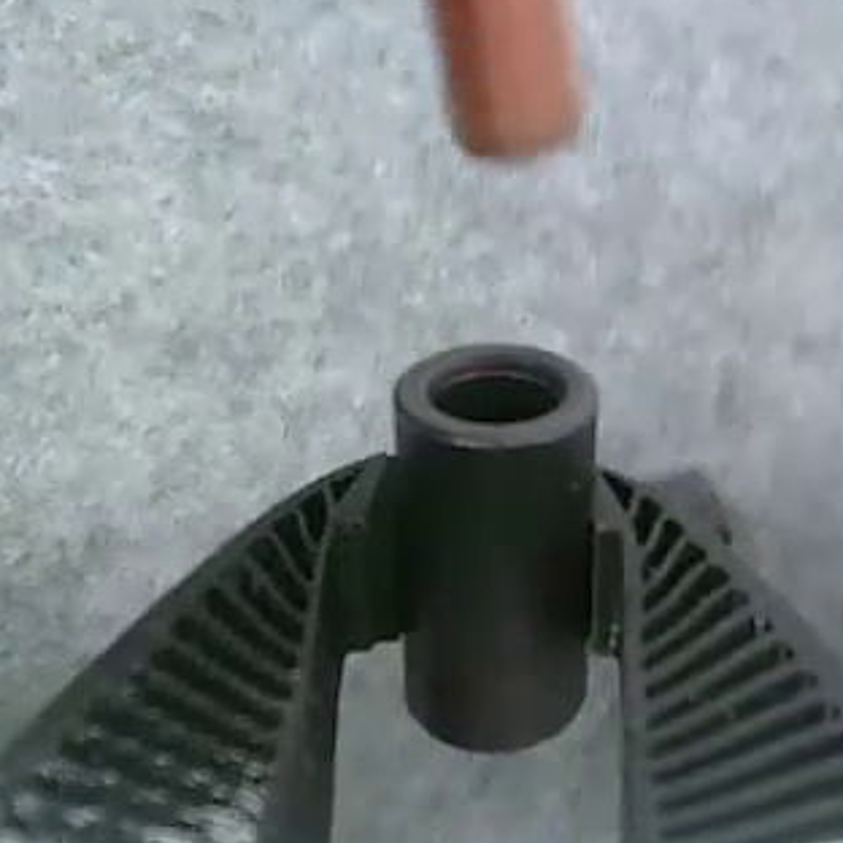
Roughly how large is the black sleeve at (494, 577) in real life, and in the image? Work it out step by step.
Physical size ≈ 4.2 cm
Edges: (494, 344), (494, 752)
Size in pixels = 752 - 344 = 408 px
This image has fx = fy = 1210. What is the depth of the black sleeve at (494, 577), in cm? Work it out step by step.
Distance from the camera = focal length · physical size / size in pixels = 1210 · 4.2 / 408 = 12.5 cm
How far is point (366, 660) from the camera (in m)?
0.235
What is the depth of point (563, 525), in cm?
11.7
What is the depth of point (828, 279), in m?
0.299
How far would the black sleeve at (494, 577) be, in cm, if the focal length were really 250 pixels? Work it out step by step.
Distance from the camera = focal length · physical size / size in pixels = 250 · 4.2 / 408 = 2.6 cm
